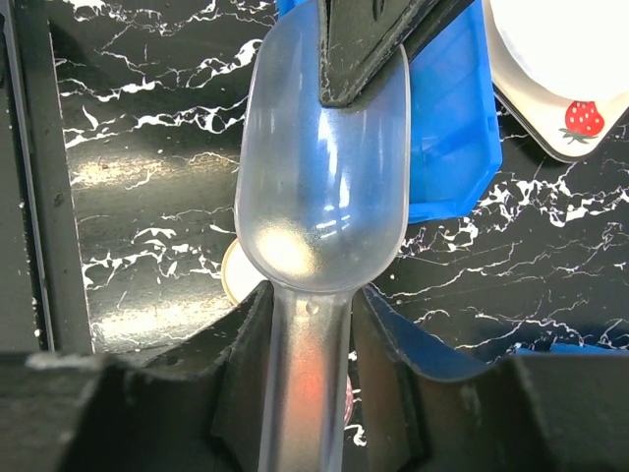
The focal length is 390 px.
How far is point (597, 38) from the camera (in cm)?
42.8
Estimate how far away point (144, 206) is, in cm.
35.7
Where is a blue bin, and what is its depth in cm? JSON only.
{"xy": [455, 140], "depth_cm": 34.1}
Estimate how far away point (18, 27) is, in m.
0.348
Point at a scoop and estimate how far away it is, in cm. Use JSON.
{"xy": [321, 191], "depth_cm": 14.1}
